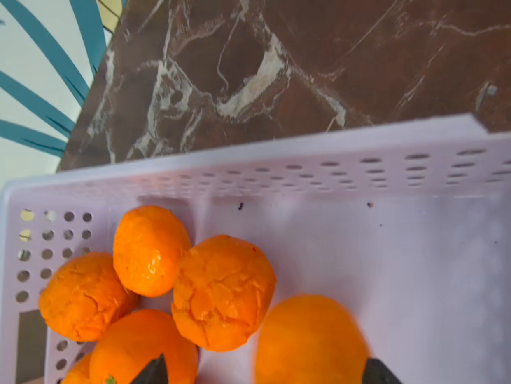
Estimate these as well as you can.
jaw tips to the bare orange at column 152, row 240 forward along the gripper's axis:
9.7 cm
sideways move to the bare orange at column 152, row 240:
7.5 cm left
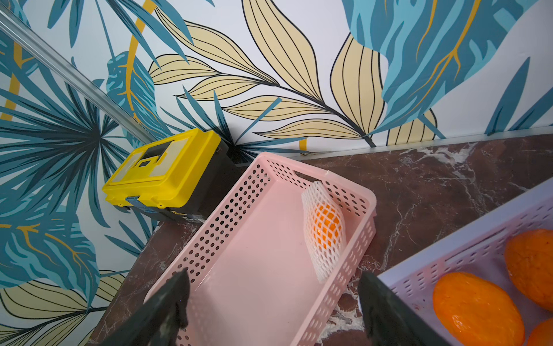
jaw tips to the orange at column 477, row 311 forward along the gripper's axis:
4.3 cm
sideways move to the pink basket at column 260, row 300:
2.1 cm left
